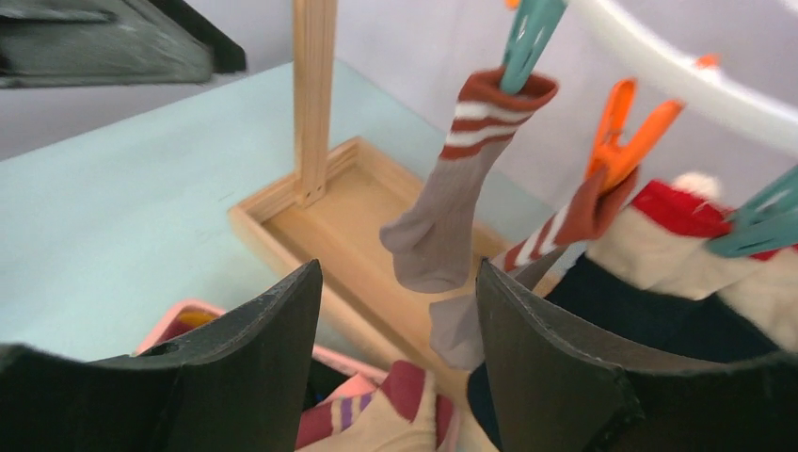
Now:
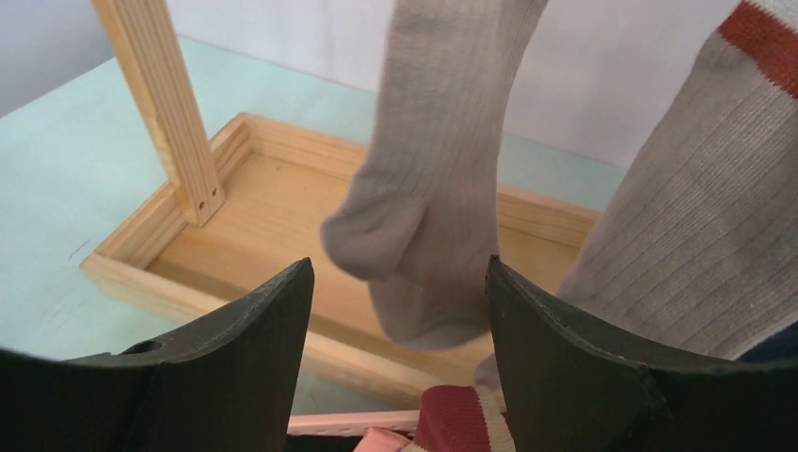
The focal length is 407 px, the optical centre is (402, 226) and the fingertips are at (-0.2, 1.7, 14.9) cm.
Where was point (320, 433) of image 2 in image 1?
[329, 365]
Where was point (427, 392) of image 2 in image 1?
[396, 363]
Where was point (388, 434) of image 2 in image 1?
[366, 380]
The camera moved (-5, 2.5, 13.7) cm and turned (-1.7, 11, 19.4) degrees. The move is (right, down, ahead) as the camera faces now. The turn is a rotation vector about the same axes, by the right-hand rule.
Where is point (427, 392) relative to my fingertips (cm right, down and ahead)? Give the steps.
In image 1: (396, 363)
Lens distortion: small
With the camera's turn undone = (396, 363) rotated by (1.7, -11, -19.4) degrees = (363, 359)
Parallax in x = 363 - 427 = -64 px
Pixels from centre = 363 - 402 = -39 px
Depth = (focal length * move right - pixels from centre * move ahead) / parallax = (407 * (-5) - (-39) * 13.7) / (-64) = (-2035 - (-534.3)) / (-64) = -1500.7 / (-64) = 23.4 cm
Right of the camera = (x - centre x) * depth / focal length = (427 - 402) * 23.4 / 407 = 1.4 cm
Down from the camera = (y - centre y) * depth / focal length = (392 - 226) * 23.4 / 407 = 9.5 cm
From the fingertips = (right, down, depth) - fingertips = (1.4, 9.5, 23.4) - (-0.2, 1.7, 14.9) = (1.6, 7.8, 8.5) cm
Would closing now pinch that exact spot? no
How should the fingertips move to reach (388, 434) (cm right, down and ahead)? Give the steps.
In image 1: (366, 380)
Lens distortion: small
With the camera's turn undone = (366, 380) rotated by (1.7, -11, -19.4) degrees = (340, 386)
Parallax in x = 340 - 388 = -48 px
Pixels from centre = 340 - 402 = -62 px
Depth = (focal length * move right - pixels from centre * move ahead) / parallax = (407 * (-5) - (-62) * 13.7) / (-48) = (-2035 - (-849.4)) / (-48) = -1185.6 / (-48) = 24.7 cm
Right of the camera = (x - centre x) * depth / focal length = (388 - 402) * 24.7 / 407 = -0.8 cm
Down from the camera = (y - centre y) * depth / focal length = (434 - 226) * 24.7 / 407 = 12.6 cm
From the fingertips = (right, down, depth) - fingertips = (-0.8, 12.6, 24.7) - (-0.2, 1.7, 14.9) = (-0.6, 10.9, 9.8) cm
Would closing now pinch that exact spot? no
